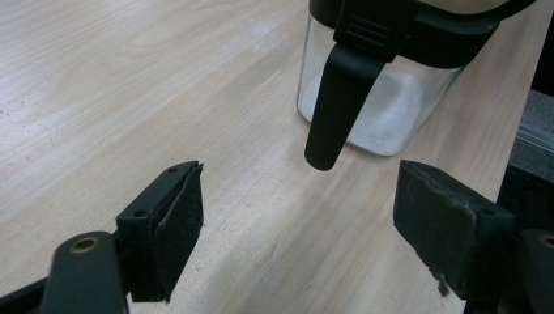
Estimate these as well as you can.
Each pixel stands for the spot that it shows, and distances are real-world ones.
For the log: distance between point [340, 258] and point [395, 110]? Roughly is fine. Best guess: 75 millimetres.
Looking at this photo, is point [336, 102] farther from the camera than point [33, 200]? no
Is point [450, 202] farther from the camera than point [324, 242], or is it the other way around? Point [324, 242], by depth.
